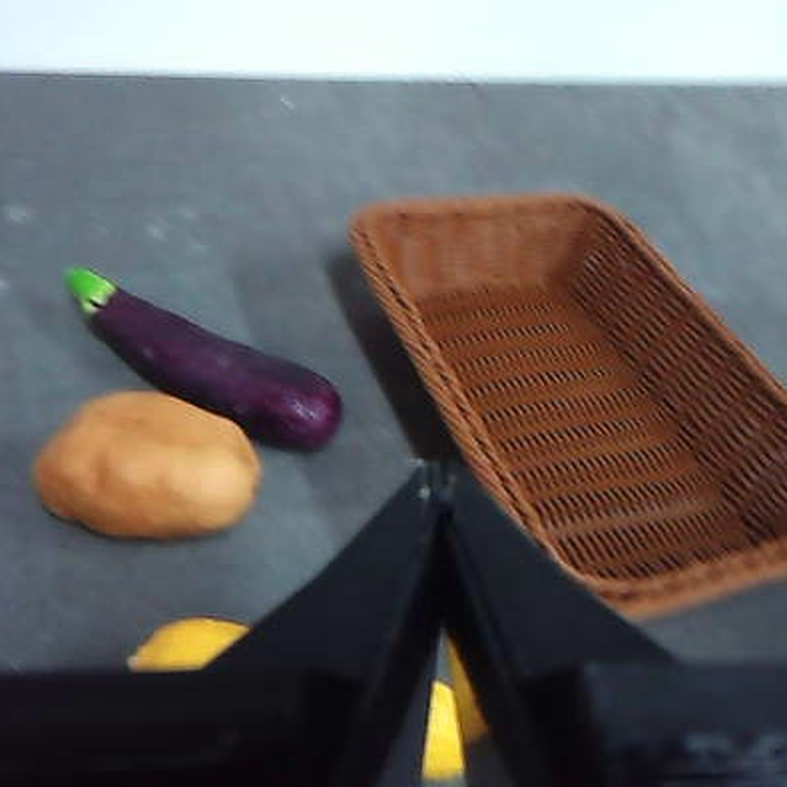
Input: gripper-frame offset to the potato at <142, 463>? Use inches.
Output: The hand-frame displacement from the fingertips to the potato at <142, 463> is 4.8 in to the left, 4.6 in down and 8.3 in forward.
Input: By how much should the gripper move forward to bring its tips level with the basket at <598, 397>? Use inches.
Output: Looks like 14.6 in.
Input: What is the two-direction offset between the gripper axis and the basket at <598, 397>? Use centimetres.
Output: Shift 9.5 cm to the right and 16.6 cm down.
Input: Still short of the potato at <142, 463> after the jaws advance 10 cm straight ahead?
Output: Yep
